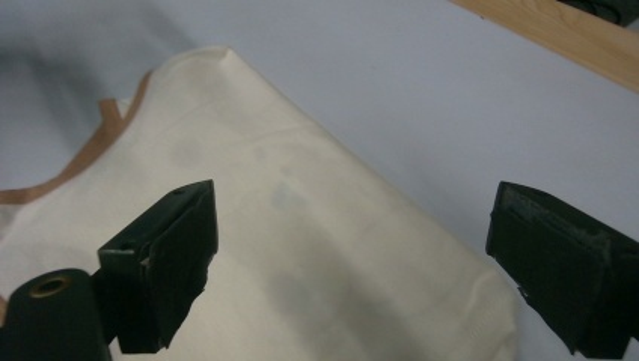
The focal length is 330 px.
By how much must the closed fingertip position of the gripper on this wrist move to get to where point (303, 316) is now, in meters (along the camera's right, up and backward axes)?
(-0.016, -0.061, -0.049)

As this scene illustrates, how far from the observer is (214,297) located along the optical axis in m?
0.17

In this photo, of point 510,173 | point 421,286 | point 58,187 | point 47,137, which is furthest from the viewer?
point 47,137

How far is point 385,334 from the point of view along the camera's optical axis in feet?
0.50

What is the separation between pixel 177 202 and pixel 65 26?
36.2 cm

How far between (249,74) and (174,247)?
0.21 meters

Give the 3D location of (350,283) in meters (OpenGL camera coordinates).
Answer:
(0.016, -0.053, -0.167)

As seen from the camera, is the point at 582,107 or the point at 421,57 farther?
the point at 421,57

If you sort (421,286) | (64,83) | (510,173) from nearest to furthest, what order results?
1. (421,286)
2. (510,173)
3. (64,83)

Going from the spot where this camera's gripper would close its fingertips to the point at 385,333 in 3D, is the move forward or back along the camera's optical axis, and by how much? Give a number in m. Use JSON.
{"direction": "forward", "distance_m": 0.042}

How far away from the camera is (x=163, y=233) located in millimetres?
66

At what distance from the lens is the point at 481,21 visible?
0.895 feet

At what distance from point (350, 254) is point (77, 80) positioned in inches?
10.74

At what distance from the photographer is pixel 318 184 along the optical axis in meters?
0.20

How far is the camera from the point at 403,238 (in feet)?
0.58

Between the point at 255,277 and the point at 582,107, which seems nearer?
the point at 255,277

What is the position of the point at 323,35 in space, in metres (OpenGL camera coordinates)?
(0.004, 0.124, -0.279)

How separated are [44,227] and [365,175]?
0.655 ft

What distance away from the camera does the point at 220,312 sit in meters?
0.17

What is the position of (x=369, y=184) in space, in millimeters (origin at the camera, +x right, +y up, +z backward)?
(31, -3, -197)

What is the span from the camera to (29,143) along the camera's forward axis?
0.24 metres

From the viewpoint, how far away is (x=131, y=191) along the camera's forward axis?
0.684 ft

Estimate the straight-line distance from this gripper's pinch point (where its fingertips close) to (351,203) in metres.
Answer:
0.08

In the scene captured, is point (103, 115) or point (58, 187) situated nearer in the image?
point (58, 187)

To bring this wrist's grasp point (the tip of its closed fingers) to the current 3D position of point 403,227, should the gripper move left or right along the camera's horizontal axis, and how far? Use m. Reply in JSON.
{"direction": "right", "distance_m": 0.038}

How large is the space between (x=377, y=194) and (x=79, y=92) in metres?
0.26
